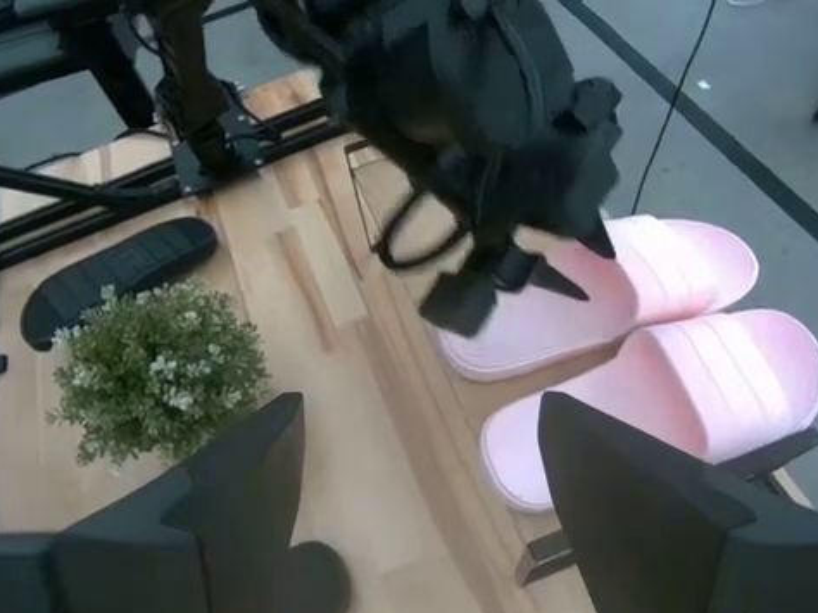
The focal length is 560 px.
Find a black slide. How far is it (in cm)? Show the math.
Location: (168, 249)
Endpoints: (20, 329), (207, 225)
Size in pixels = √((207 - 20)² + (329 - 225)²) = 214 px
Actual size ≈ 25.2 cm
Distance = focal length · actual size / size in pixels = 560 · 25.2 / 214 = 65.9 cm
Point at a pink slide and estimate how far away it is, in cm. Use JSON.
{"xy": [713, 380], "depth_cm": 35.1}
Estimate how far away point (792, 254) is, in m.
1.545
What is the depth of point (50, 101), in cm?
242.4
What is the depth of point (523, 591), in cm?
49.4
